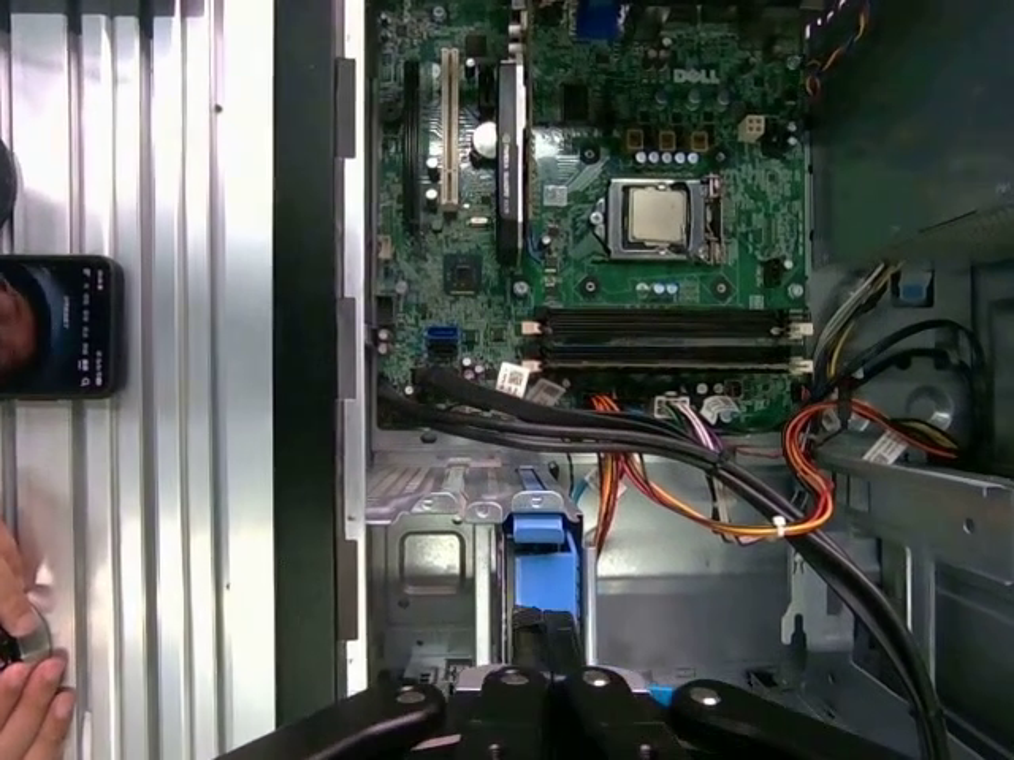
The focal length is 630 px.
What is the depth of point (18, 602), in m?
0.34
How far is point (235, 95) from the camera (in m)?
0.36
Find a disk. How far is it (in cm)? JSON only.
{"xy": [547, 596], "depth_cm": 20.9}
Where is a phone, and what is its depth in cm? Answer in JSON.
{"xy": [64, 326], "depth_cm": 34.2}
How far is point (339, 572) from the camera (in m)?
0.20
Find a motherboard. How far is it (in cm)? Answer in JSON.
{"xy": [602, 206], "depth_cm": 35.1}
